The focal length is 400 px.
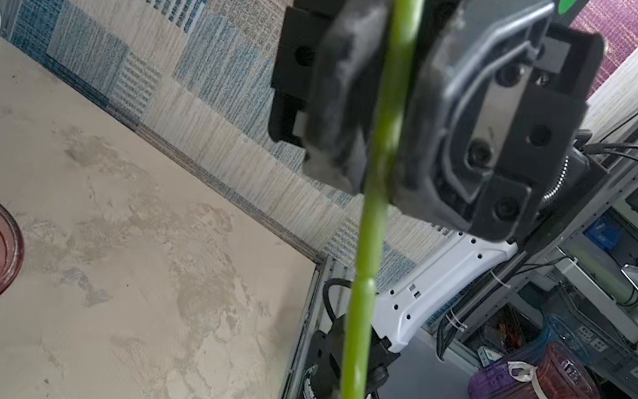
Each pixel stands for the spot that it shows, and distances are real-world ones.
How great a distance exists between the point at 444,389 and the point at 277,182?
0.489 metres

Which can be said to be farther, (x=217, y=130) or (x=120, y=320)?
(x=217, y=130)

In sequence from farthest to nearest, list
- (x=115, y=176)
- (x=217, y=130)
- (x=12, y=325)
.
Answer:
(x=217, y=130), (x=115, y=176), (x=12, y=325)

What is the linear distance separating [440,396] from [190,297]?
1.543 feet

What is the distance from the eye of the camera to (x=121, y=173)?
0.669 m

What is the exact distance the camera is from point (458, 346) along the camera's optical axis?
87.1 centimetres

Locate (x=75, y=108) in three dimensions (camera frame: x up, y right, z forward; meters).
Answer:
(0.141, -0.398, 0.712)

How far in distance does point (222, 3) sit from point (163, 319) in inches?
18.90

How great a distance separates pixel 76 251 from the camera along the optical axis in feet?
1.717

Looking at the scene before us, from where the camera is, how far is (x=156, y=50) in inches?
29.65

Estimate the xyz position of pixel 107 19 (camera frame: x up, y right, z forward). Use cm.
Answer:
(29.8, -36.8, 75.2)

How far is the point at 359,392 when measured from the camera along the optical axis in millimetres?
86

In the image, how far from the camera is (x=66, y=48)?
0.791m

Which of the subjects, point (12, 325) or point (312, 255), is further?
point (312, 255)

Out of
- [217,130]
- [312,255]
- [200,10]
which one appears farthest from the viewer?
[312,255]

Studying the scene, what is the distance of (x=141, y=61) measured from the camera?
0.769 meters

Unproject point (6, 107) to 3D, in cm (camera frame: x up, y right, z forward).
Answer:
(12.3, -44.3, 62.6)

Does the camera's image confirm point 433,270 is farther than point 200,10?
No

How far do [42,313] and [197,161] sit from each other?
0.418m

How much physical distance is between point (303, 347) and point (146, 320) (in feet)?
0.729

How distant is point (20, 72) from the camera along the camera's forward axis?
69.9cm

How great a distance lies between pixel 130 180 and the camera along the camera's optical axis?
66.8 cm

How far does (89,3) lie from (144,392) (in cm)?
63.0
